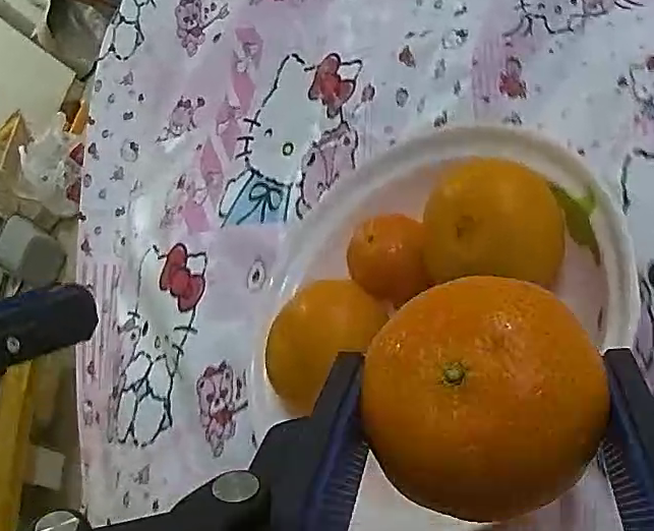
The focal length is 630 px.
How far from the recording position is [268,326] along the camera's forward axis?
0.331 meters

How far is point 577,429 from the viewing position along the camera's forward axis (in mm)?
91

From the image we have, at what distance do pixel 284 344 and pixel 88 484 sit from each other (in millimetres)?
262

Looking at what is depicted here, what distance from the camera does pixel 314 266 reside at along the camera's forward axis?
340mm

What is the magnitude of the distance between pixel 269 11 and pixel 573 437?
0.437 meters

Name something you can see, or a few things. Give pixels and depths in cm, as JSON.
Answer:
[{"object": "orange", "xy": [486, 398], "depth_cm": 9.2}]

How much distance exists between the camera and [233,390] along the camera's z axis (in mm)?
350

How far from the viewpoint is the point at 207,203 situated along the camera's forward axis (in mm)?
421

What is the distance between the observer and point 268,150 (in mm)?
415

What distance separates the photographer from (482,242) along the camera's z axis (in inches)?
9.30

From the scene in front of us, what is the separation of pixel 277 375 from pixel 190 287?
137mm

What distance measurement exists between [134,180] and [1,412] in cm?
121.4

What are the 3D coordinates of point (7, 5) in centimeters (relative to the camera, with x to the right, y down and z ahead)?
(-144.3, -103.6, 229.5)

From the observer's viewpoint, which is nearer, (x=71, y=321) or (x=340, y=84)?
(x=71, y=321)

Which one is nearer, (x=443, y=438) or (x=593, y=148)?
(x=443, y=438)

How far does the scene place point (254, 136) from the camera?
1.408 ft

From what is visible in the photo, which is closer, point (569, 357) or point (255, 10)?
point (569, 357)

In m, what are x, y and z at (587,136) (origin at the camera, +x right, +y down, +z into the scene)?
(0.118, -0.059, 0.265)
